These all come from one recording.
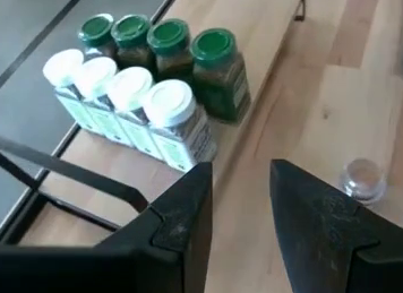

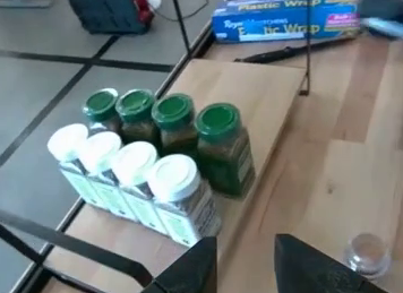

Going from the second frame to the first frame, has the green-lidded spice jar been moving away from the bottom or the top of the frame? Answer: The bottom.
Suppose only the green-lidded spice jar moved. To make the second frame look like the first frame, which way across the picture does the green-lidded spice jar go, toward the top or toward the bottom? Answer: Toward the top.
